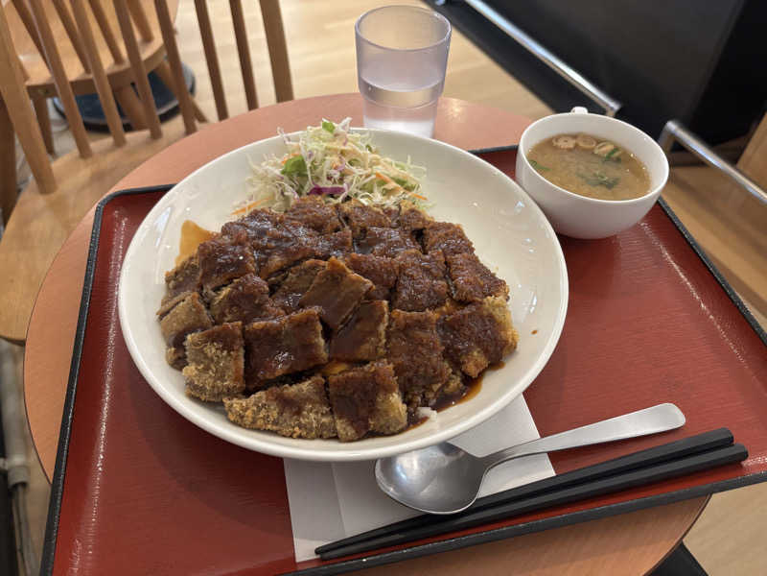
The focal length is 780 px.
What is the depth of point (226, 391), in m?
0.410
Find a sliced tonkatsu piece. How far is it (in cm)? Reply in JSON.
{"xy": [286, 410], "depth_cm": 40.1}
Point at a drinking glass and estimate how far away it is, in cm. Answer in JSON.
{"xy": [402, 66], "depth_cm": 57.4}
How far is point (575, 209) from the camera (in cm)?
49.4
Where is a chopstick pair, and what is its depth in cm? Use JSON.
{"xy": [556, 490], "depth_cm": 38.9}
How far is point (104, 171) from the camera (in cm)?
67.1
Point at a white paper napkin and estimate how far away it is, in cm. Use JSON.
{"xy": [370, 508], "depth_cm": 39.0}
